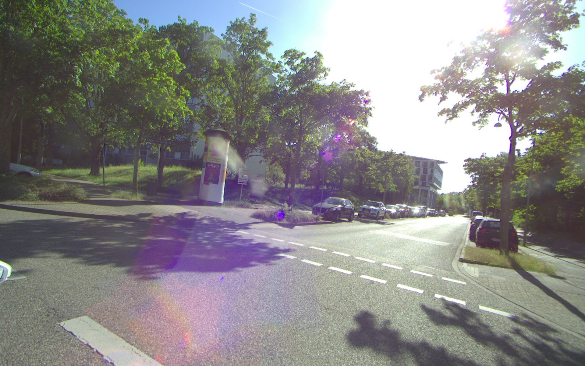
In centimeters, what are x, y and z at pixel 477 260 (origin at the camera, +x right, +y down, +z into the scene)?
(613, 221, 1003)

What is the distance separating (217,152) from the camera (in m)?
16.7

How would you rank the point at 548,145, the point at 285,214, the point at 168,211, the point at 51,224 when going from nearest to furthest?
the point at 51,224 < the point at 168,211 < the point at 285,214 < the point at 548,145

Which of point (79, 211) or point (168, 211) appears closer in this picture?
point (79, 211)

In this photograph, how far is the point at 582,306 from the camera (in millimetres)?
6015

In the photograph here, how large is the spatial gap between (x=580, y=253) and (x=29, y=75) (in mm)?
26538

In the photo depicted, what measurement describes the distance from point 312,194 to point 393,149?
1170 cm

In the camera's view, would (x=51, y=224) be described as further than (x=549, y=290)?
Yes

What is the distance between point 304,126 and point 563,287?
11995 mm

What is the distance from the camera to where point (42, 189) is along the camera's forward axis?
10.7 meters

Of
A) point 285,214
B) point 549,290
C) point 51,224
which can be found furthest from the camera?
point 285,214

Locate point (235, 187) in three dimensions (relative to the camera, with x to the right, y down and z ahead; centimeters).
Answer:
(-512, -34, 2649)

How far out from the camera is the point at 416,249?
11660 millimetres

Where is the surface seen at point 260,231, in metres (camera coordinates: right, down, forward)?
(-1.25, 1.45, 11.34)

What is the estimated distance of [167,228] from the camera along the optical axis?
9121 millimetres

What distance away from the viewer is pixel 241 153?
2897cm

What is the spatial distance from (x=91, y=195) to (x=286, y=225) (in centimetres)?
892

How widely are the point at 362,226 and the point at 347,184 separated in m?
42.3

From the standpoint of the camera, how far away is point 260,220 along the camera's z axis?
14259mm

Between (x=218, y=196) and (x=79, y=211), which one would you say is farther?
(x=218, y=196)

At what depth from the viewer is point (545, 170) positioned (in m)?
20.7

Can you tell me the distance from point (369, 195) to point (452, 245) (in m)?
45.2

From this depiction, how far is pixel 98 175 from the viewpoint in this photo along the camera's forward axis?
26.1 metres
